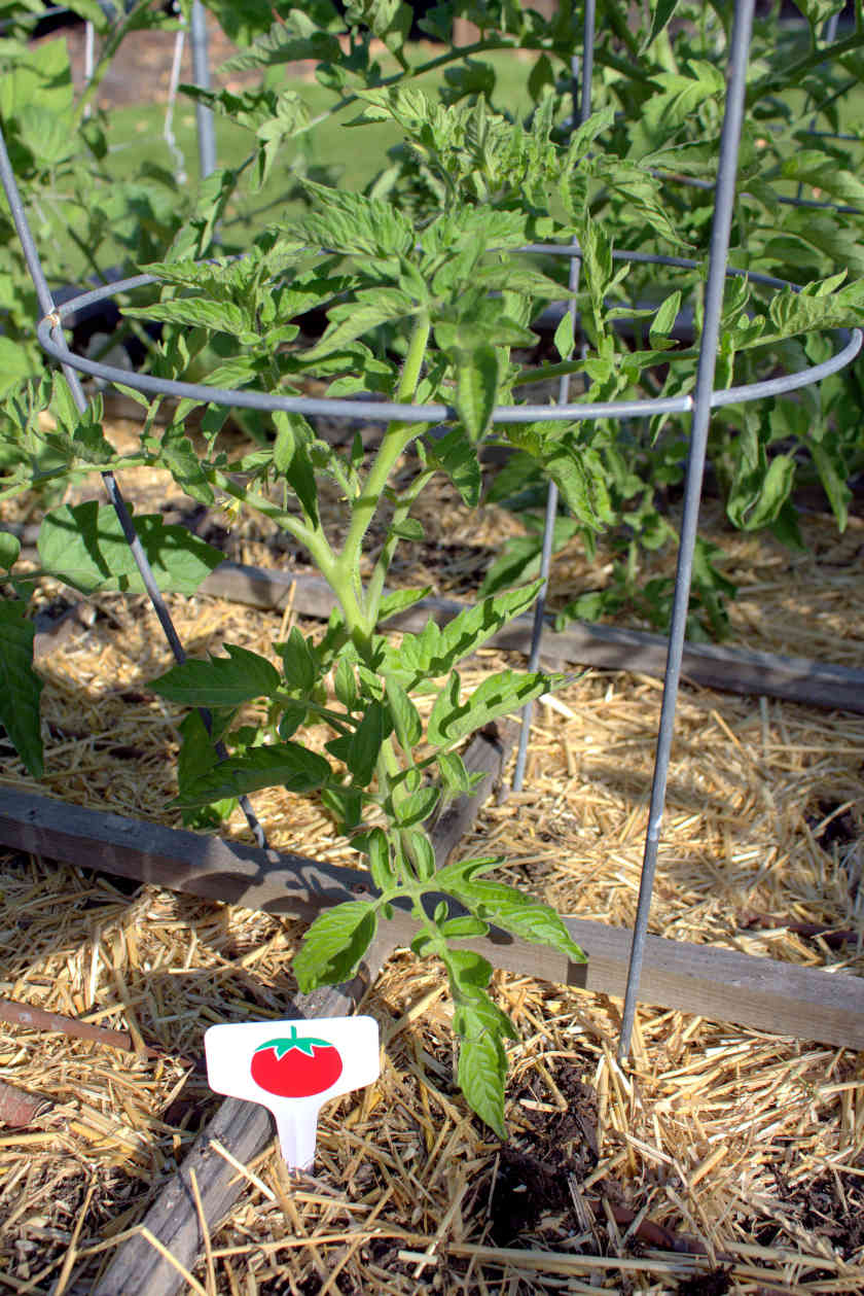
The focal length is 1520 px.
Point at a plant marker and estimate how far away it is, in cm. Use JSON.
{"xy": [293, 1071], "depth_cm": 62.6}
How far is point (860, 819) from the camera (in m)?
0.87
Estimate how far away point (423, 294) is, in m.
0.54
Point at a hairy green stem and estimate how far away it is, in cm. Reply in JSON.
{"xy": [281, 520], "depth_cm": 64.0}
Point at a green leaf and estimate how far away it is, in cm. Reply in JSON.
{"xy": [110, 554], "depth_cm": 71.9}
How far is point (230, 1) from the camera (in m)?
0.87
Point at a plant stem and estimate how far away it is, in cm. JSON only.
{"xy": [383, 471], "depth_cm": 62.5}
